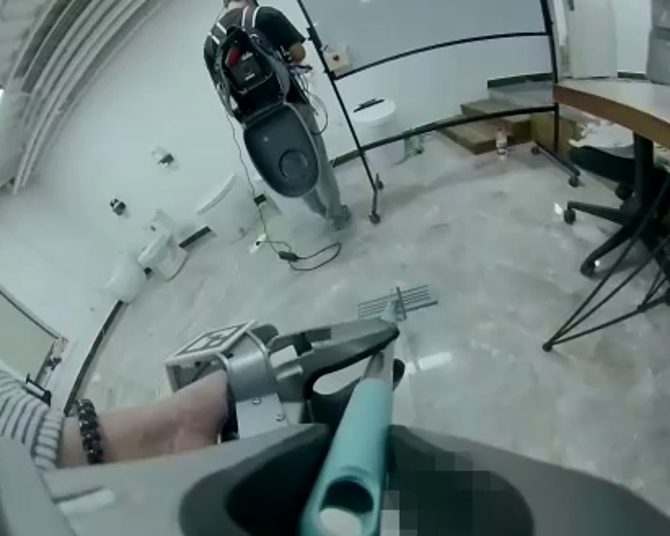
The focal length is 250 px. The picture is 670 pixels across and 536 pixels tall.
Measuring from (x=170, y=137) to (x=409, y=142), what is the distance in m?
2.64

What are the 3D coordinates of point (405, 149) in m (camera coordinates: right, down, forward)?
(0.631, -1.128, 2.177)

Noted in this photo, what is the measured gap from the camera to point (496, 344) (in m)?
0.71

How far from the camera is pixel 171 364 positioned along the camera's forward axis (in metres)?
0.18

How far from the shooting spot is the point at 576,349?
558 mm

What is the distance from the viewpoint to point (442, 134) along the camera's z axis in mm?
2321

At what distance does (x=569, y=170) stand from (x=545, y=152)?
0.32m

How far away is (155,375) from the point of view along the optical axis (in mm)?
1565

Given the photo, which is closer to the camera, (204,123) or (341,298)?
(341,298)

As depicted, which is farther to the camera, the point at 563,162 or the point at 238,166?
the point at 238,166

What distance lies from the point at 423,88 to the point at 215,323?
2869 mm

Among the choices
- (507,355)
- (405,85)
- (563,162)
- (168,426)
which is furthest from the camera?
(405,85)

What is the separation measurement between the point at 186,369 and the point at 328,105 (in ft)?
9.44

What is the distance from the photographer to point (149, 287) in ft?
10.26

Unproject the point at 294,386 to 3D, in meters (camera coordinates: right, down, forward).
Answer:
(-0.033, 0.090, 0.174)

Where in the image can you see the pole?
[357, 452]

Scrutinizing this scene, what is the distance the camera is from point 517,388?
58.1cm

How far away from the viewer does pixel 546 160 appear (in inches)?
52.27
